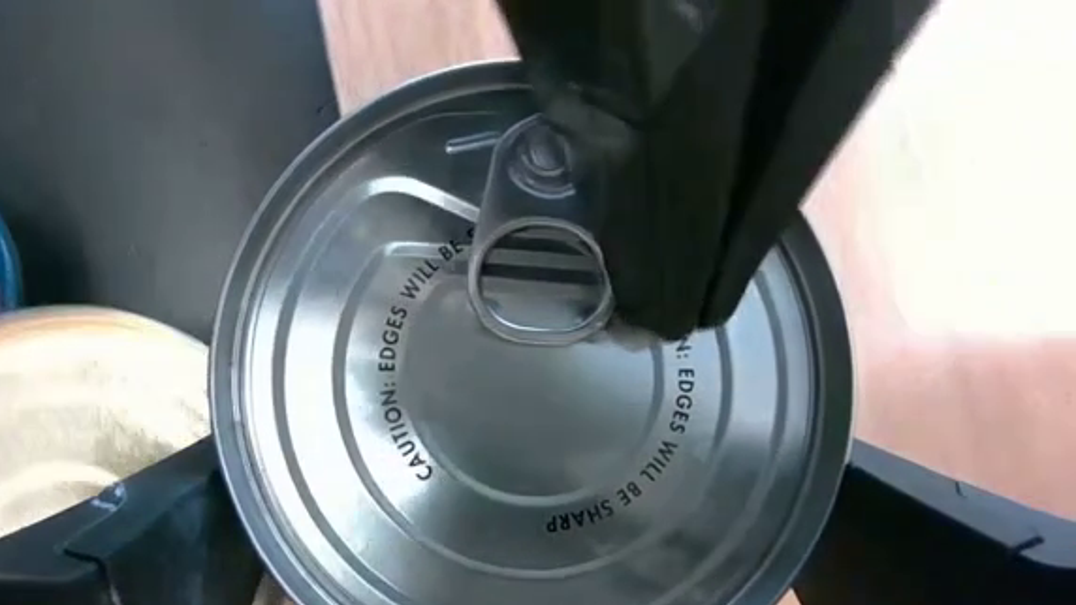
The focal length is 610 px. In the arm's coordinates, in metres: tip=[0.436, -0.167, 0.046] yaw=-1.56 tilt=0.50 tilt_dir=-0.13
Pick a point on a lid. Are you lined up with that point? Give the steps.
Lid: at (535, 510)
Spot straight below the gripper: (531, 443)
Offset right in the picture ≈ -0.005 m
Offset up in the picture ≈ -0.007 m
Picture right, in the arm's axes = (cos(yaw), sin(yaw)) = (cos(-1.56), sin(-1.56)) = (0.011, -1.000)
Picture up, in the arm's axes = (-sin(yaw), cos(yaw)) = (1.000, 0.011)
Move = offset right × picture right + offset up × picture up = -0.005 × (0.011, -1.000) + (-0.007) × (1.000, 0.011) = (-0.007, 0.005) m
Goal = tip + move = (0.436, -0.167) + (-0.007, 0.005) = (0.429, -0.162) m
Length of the move = √((-0.007)² + 0.005²) = 0.009 m
Lined up (within 0.02 m)? 0.009 < 0.02, so yes
